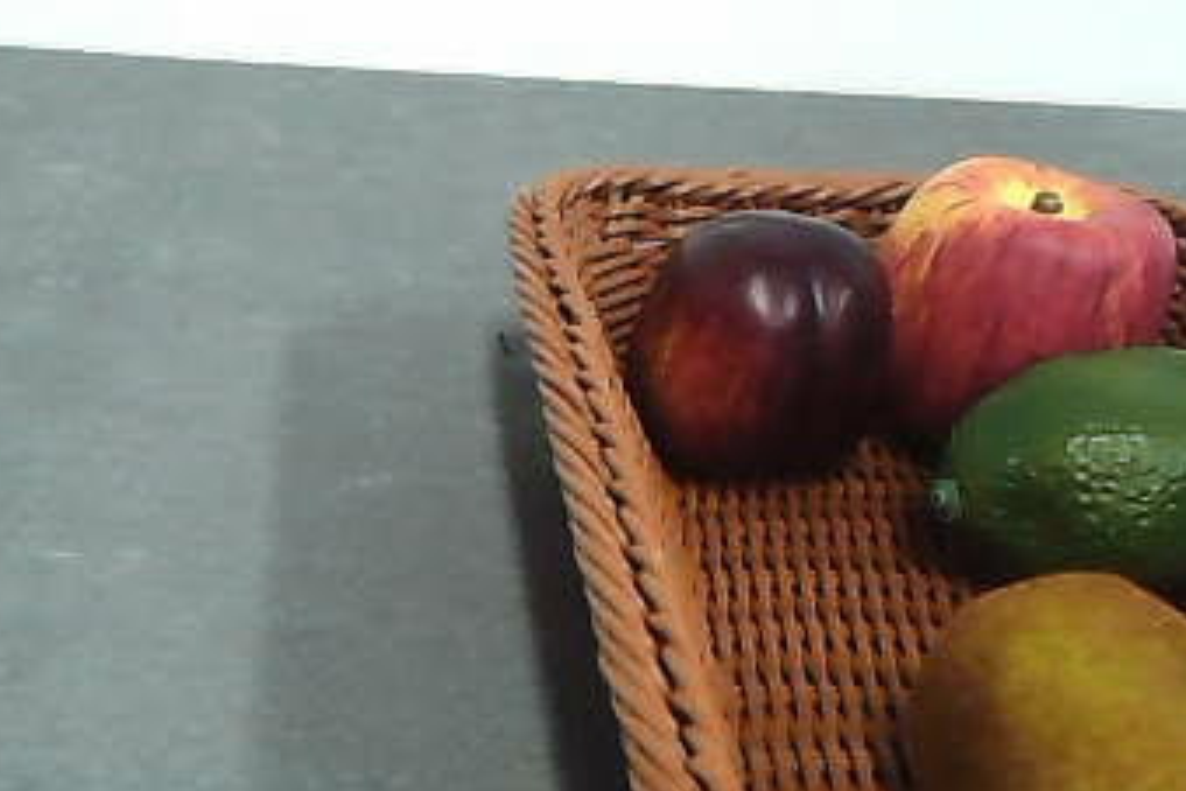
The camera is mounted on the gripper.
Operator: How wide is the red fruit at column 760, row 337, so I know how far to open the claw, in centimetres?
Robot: Approx. 6.0 cm.
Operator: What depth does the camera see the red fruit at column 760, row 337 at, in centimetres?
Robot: Approx. 36.5 cm.
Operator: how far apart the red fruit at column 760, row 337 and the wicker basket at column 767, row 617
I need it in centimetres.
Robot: Approx. 6.6 cm.
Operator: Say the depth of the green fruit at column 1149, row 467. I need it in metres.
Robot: Approx. 0.328 m.
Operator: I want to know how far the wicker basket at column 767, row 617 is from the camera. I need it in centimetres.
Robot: Approx. 34.7 cm.
